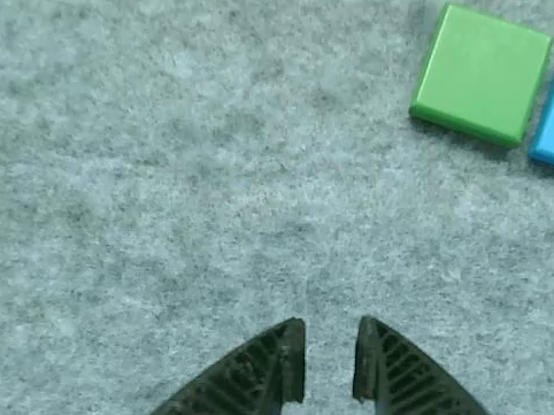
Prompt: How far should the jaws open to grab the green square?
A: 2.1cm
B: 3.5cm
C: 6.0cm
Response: B

